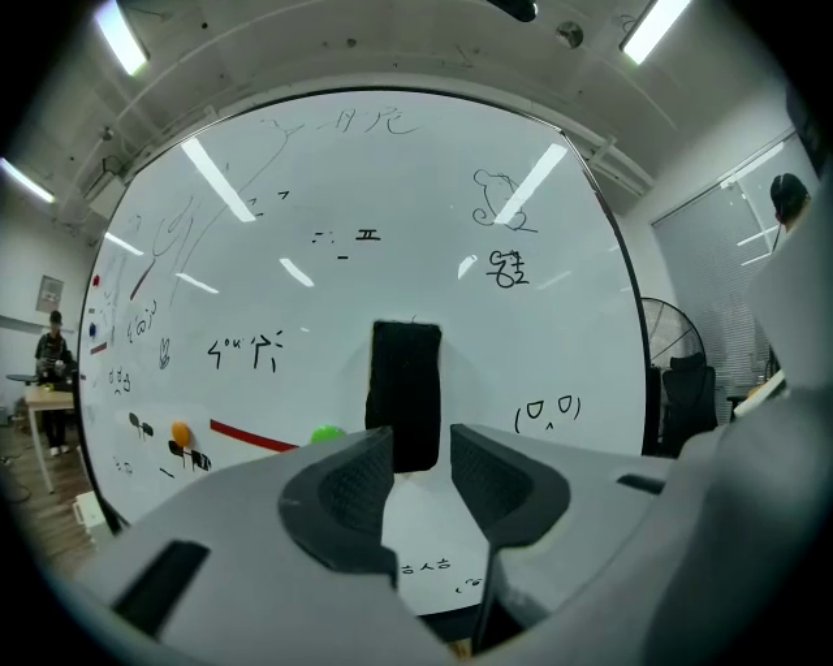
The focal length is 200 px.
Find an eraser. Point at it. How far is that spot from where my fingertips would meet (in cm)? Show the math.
Where the fingertips would meet: pixel (431, 421), depth ≈ 11.0 cm
Eraser: pixel (406, 392), depth ≈ 13.0 cm
Ahead = object depth − fingertip depth = 13.0 − 11.0 = 2.0 cm
Right of the fingertips ≈ -1.5 cm
Down from the fingertips ≈ -1.2 cm
Straight-line distance = √(ahead² + right² + down²) = √(2.0² + (-1.5)² + (-1.2)²) = 2.8 cm
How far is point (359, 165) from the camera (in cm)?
19.4
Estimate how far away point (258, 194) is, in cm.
17.3
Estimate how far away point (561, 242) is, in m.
0.215
